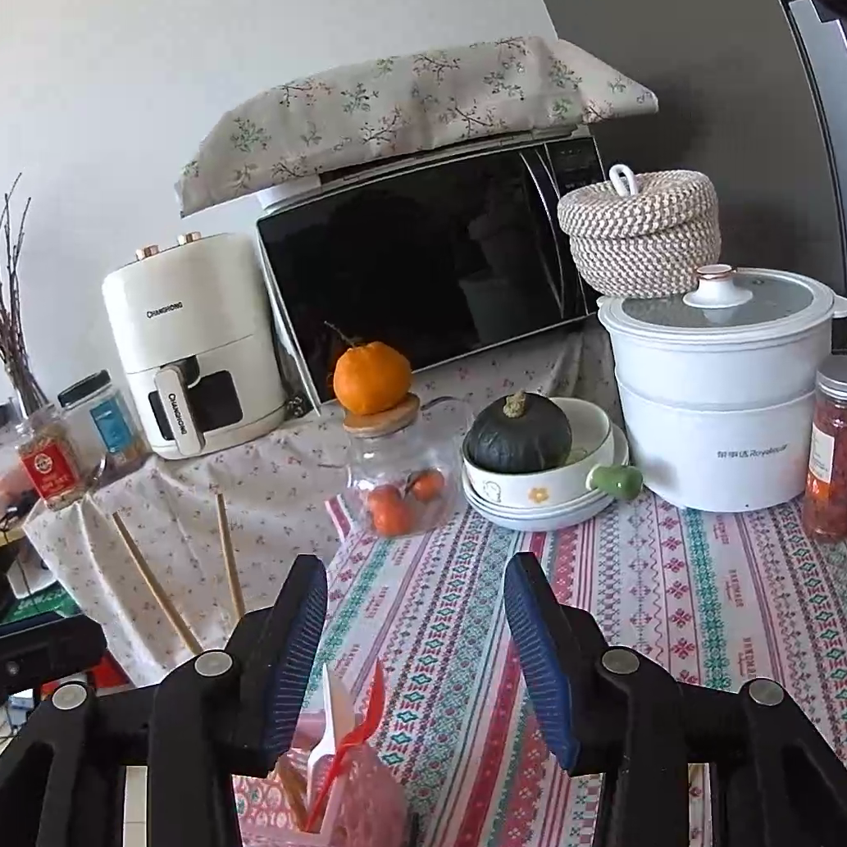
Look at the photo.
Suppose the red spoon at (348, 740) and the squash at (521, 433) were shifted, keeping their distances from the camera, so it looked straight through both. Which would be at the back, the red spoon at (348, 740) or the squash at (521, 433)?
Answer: the squash
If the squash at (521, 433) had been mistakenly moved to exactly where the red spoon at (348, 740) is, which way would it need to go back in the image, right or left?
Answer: right
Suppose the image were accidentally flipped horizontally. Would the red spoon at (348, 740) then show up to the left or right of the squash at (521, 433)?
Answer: right
